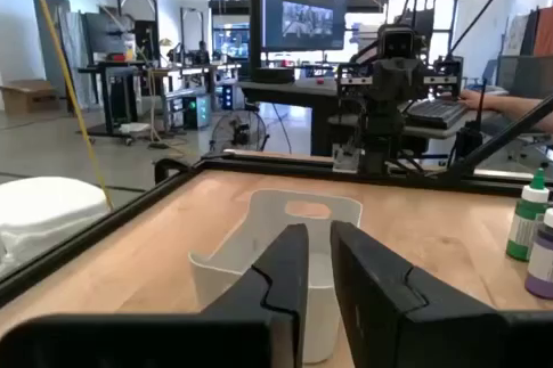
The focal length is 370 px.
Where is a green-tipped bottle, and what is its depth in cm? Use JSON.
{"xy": [533, 203], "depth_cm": 45.0}
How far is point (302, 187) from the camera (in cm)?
75.6
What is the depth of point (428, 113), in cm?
108.3
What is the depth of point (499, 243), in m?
0.534
